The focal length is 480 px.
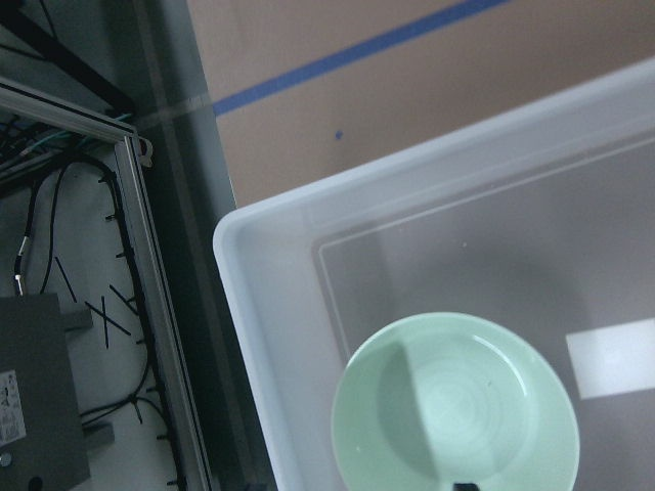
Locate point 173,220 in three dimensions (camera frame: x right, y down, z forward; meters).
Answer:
(-0.408, -0.074, 1.259)

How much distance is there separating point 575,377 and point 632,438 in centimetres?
4.2

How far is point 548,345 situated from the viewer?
26.5 cm

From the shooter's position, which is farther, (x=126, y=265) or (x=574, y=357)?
(x=126, y=265)

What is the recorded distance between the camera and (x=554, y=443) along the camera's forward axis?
0.809 feet

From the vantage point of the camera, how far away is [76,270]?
122.1 centimetres

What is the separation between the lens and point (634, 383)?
0.830 ft

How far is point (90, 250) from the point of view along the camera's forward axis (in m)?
1.21

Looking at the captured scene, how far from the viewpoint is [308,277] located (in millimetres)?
300

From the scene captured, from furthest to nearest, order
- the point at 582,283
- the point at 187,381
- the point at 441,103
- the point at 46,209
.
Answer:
1. the point at 46,209
2. the point at 187,381
3. the point at 441,103
4. the point at 582,283

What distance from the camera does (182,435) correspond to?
1139mm

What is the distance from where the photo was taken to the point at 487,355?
0.897ft

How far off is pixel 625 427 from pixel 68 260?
128.2cm

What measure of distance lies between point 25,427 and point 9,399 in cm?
7.1

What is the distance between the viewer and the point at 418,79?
11.29 inches

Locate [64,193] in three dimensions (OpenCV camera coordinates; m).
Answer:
(-0.681, -0.141, 1.232)

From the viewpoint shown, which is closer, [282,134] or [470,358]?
[470,358]

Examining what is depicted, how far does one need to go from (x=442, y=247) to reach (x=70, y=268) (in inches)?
47.12

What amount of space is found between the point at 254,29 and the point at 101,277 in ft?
3.44

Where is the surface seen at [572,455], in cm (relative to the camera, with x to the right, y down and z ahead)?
(12.1, 10.3, 23.5)

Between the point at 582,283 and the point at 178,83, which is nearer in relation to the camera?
the point at 582,283

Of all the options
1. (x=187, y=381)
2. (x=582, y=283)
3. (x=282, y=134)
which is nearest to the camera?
(x=582, y=283)

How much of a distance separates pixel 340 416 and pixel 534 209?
0.16 metres
